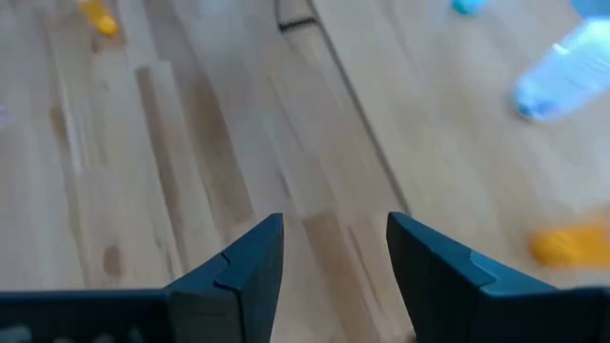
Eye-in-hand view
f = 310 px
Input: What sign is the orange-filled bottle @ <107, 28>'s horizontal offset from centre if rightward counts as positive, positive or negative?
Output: negative
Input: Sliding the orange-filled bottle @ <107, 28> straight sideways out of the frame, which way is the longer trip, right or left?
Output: right
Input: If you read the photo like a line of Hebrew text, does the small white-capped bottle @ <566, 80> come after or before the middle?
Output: before
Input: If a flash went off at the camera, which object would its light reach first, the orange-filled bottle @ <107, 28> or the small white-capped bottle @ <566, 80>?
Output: the small white-capped bottle
